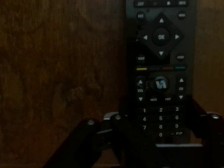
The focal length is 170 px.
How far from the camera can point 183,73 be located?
13.8 cm

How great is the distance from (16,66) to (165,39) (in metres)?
0.135

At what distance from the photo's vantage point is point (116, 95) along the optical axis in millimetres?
169

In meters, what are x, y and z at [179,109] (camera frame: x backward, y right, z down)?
(-0.143, 0.058, 0.022)

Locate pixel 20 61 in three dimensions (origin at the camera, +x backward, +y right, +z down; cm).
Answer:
(-16.4, -8.3, -2.1)

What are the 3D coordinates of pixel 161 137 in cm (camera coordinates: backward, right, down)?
(-14.8, 4.4, 4.7)

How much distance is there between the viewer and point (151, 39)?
5.29 inches

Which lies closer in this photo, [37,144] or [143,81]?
[143,81]

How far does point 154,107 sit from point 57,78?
9.4 cm

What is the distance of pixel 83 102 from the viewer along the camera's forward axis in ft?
0.562

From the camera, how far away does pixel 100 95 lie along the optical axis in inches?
6.67

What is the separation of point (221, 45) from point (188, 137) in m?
0.094

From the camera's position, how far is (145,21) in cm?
13.2

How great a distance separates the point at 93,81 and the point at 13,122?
88mm

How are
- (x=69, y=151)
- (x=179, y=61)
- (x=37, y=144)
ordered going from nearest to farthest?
(x=69, y=151) < (x=179, y=61) < (x=37, y=144)

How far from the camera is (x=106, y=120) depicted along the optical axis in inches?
5.06

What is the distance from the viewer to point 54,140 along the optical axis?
0.180m

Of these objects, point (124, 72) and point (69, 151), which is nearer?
point (69, 151)

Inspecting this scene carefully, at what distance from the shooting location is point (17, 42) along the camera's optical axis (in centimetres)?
16.1

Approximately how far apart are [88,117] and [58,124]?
0.030m

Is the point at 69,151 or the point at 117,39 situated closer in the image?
the point at 69,151

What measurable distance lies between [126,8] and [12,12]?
0.099m

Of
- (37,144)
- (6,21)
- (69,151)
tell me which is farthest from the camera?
(37,144)
